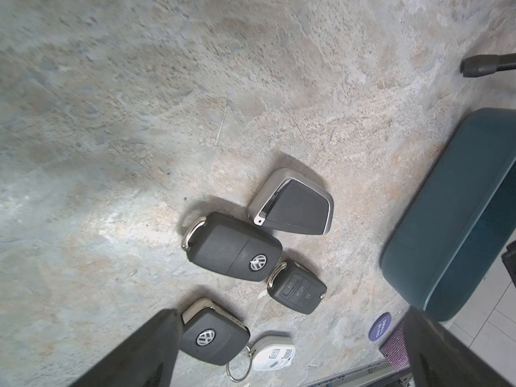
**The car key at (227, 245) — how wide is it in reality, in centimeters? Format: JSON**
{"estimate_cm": 3}

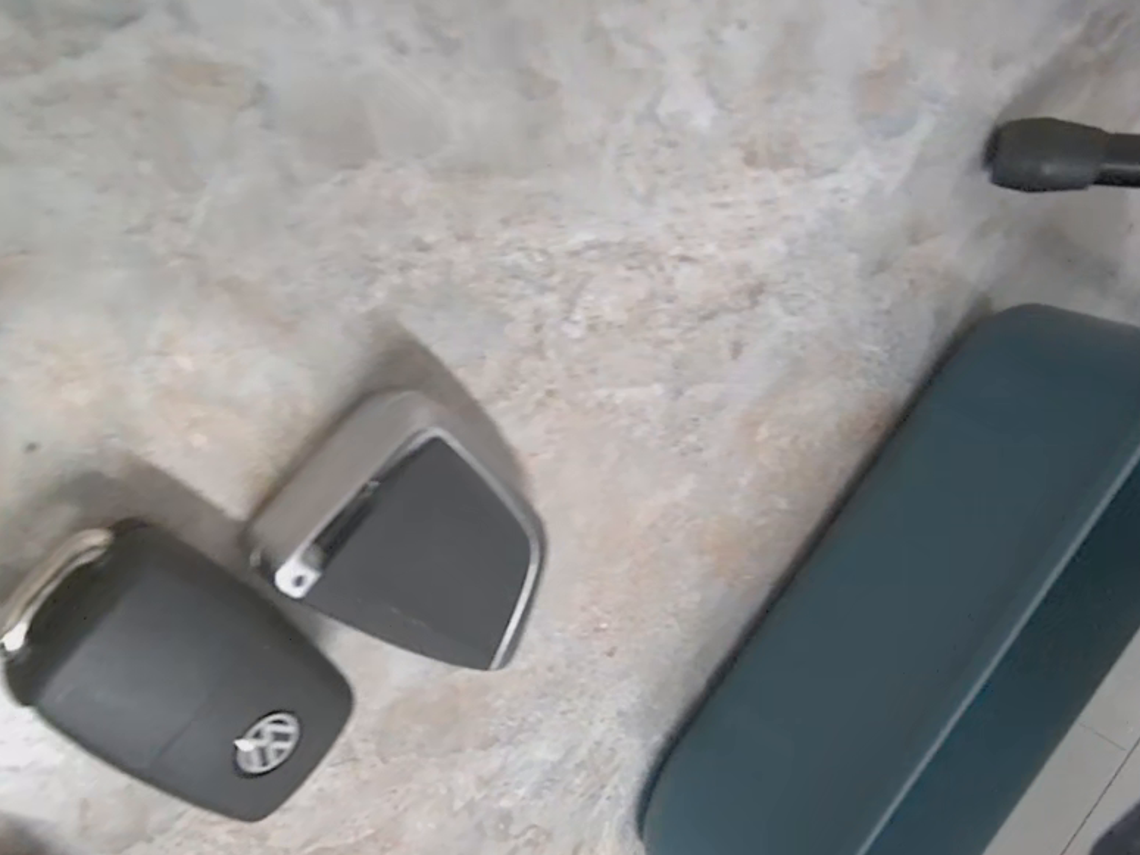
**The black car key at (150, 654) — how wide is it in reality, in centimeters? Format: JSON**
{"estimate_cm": 3}

